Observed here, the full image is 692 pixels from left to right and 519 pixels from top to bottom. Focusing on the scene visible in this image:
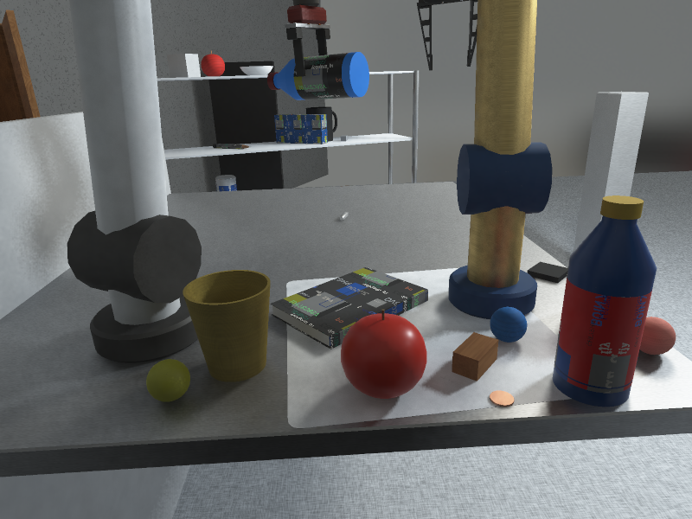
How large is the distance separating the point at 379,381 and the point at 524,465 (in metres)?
1.178

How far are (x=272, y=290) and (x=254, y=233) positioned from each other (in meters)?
0.296

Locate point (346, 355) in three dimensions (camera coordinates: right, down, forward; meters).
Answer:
(0.000, 0.088, 0.431)

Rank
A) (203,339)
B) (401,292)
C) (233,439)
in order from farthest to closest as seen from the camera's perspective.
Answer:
(401,292) > (203,339) > (233,439)

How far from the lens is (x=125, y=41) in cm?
45.5

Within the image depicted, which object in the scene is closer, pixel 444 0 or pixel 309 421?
pixel 309 421

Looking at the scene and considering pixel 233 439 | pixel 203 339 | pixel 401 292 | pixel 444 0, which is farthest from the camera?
pixel 444 0

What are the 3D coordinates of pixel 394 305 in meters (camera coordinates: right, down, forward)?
(0.061, 0.058, 0.595)

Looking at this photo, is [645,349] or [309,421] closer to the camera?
[309,421]

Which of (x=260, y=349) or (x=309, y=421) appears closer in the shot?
(x=309, y=421)

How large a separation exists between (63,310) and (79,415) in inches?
10.49

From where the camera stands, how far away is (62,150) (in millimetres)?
802

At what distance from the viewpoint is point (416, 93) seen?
5.104 ft

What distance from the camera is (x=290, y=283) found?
28.08 inches

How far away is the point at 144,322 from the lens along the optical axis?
20.90 inches

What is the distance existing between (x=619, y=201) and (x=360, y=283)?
13.86 inches

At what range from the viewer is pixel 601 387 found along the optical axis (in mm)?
420

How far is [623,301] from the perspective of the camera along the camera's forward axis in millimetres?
389

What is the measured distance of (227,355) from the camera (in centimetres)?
46.4

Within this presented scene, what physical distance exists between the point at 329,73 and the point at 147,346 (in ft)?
1.667

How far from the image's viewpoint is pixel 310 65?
78.6cm

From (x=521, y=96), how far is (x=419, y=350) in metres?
0.312

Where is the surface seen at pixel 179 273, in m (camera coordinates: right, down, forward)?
(-0.188, 0.016, 0.531)
